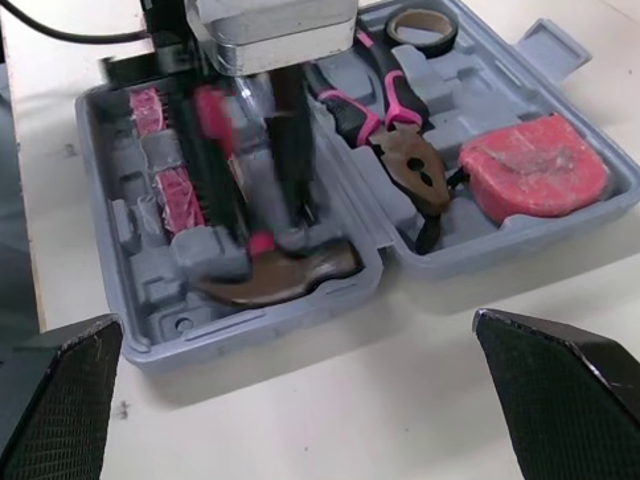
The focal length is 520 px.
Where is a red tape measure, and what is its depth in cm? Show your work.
Pixel: (532, 167)
Opposite edges: (471, 189), (598, 153)
Size in the image = sqrt((598 - 471)**2 + (189 - 153)**2) = 132 px
Real size ~ 6.0 cm
Depth = focal length * real size / size in the image = 520 * 6.0 / 132 = 23.6 cm
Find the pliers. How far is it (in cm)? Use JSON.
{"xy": [410, 167], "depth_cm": 26.4}
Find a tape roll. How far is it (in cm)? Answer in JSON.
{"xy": [421, 24], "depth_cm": 33.5}
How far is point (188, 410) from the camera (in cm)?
22.0
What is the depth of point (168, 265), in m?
0.249
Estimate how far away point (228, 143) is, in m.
0.244
